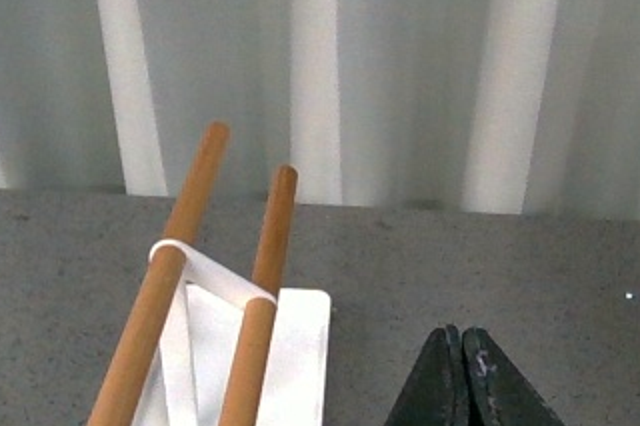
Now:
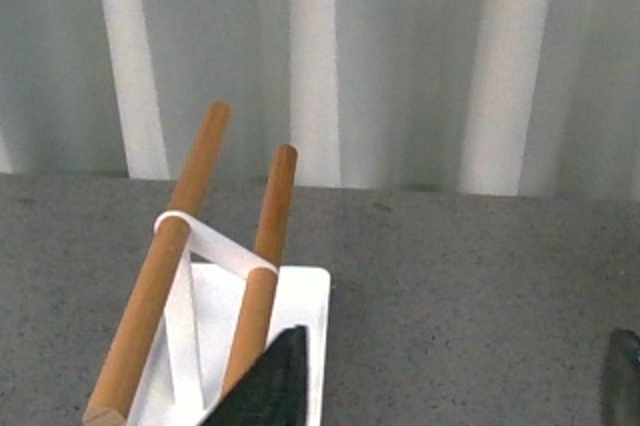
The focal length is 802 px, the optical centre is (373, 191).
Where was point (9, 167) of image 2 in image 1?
[3, 181]
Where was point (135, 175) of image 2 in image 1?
[132, 190]
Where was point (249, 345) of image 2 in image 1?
[244, 380]
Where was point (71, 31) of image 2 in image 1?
[67, 43]
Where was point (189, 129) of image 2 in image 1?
[187, 144]
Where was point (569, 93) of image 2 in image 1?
[575, 109]
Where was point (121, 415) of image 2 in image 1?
out of view
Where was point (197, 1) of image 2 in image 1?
[196, 14]
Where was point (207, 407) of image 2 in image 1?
out of view
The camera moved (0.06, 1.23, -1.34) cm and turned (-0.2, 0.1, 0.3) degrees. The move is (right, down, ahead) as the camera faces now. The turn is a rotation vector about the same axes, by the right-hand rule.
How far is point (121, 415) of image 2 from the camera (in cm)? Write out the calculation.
In image 1: out of view, so can't triangulate
Estimated depth ≈ 27.4 cm
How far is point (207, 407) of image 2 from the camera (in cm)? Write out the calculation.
In image 1: out of view, so can't triangulate
Estimated depth ≈ 45.0 cm
